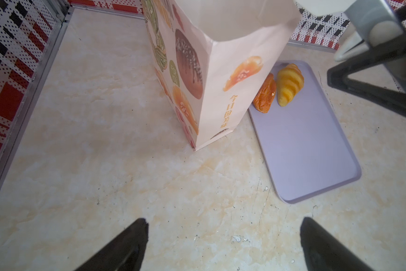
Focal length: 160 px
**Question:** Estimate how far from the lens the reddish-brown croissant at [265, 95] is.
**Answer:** ~41.9 cm

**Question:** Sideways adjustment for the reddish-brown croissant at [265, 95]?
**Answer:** 11.3 cm to the right

